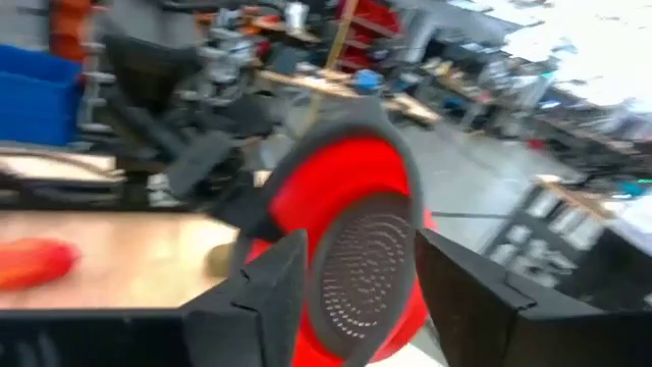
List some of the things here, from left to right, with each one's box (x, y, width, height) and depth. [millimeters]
blue plastic bin: [0, 45, 82, 101], 1763 mm
red plastic object: [0, 239, 76, 52], 429 mm
black chair: [202, 93, 81, 46], 314 mm
brown cylindrical object: [206, 244, 26, 34], 582 mm
red plastic object: [250, 138, 178, 229], 279 mm
red plastic object: [257, 41, 14, 17], 2214 mm
red storage rack: [337, 0, 63, 71], 5246 mm
red plastic object: [527, 139, 18, 12], 5172 mm

